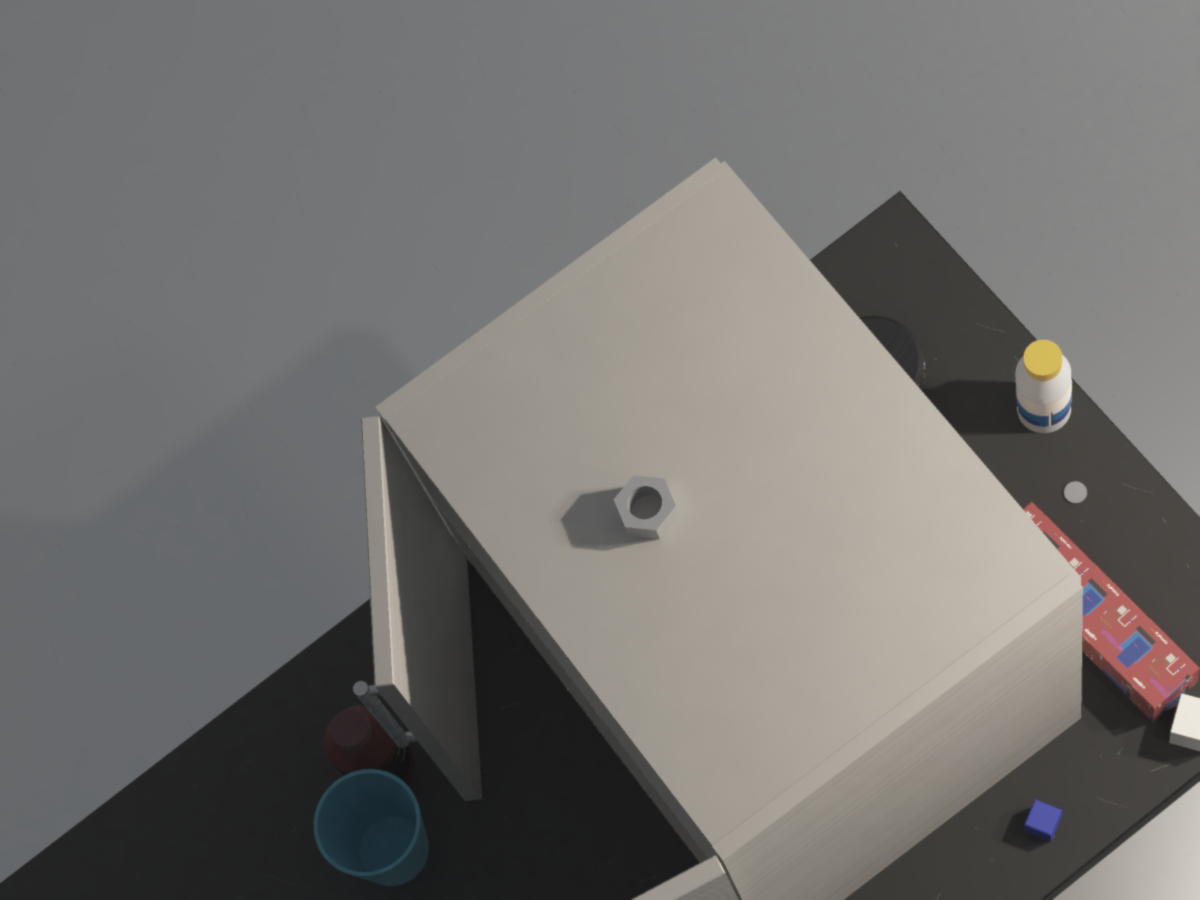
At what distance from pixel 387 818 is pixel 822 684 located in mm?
512

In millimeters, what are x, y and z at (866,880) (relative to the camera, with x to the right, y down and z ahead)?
(209, 337, 2406)

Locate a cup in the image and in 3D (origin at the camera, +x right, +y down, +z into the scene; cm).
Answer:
[372, 828], at (-18.4, 30.5, 247.9)

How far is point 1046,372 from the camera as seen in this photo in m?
2.413

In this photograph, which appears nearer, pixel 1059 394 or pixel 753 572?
pixel 753 572

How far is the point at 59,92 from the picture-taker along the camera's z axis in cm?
354.5

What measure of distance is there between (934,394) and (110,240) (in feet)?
4.137

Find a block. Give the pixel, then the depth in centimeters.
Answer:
(1042,820), 238.5 centimeters

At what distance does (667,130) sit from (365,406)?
456 millimetres

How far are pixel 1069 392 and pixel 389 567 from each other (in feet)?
1.995

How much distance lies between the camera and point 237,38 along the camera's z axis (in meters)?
3.536

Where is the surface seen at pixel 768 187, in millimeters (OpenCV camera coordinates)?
(185, -288, 3377)

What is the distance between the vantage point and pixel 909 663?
2105 millimetres

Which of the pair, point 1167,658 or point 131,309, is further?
point 131,309

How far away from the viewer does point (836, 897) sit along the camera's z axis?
2.387 m

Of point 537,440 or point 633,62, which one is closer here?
point 537,440

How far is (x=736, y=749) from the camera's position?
2.102 meters

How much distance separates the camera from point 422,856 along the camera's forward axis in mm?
2437

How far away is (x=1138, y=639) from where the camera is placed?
7.888 feet
